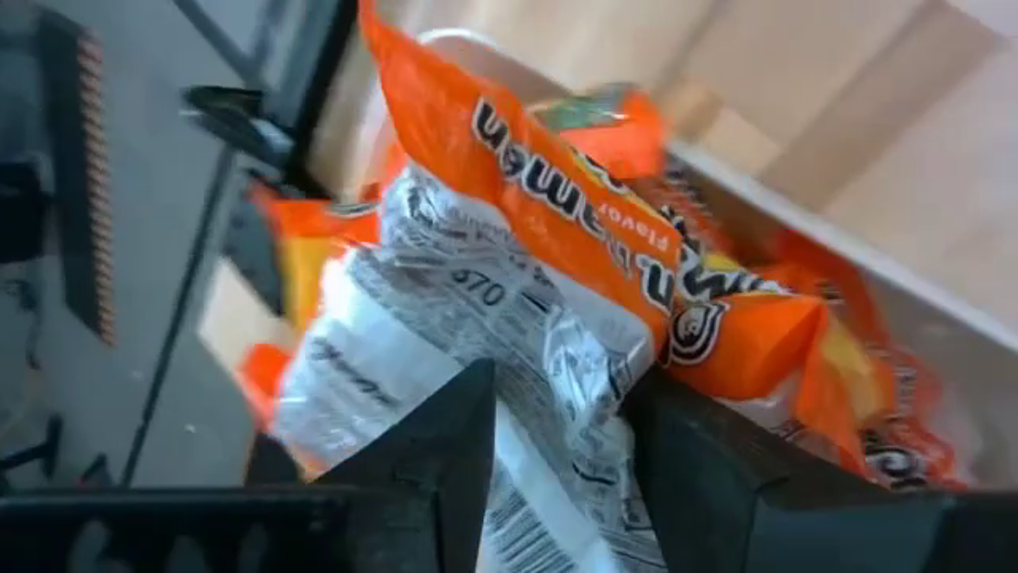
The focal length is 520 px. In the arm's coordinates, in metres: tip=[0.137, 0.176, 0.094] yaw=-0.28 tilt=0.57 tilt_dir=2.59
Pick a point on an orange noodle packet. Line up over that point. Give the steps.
Orange noodle packet: pixel (541, 239)
Where the gripper would land: (561, 381)
Gap right in the picture ≈ 0.001 m
Gap up in the picture ≈ 0.032 m
Picture right, in the arm's axes = (cos(yaw), sin(yaw)) = (cos(-0.28), sin(-0.28)) = (0.961, -0.276)
Picture up, in the arm's axes = (-sin(yaw), cos(yaw)) = (0.276, 0.961)
Move = gap right · picture right + gap up · picture up = 0.001 · (0.961, -0.276) + 0.032 · (0.276, 0.961) = (0.010, 0.030) m
Goal = tip + move = (0.137, 0.176) + (0.010, 0.030) = (0.147, 0.206) m
Length of the move = √(0.010² + 0.030²) = 0.032 m
Lined up before the move (within 0.02 m)? 0.032 ≥ 0.02, so no
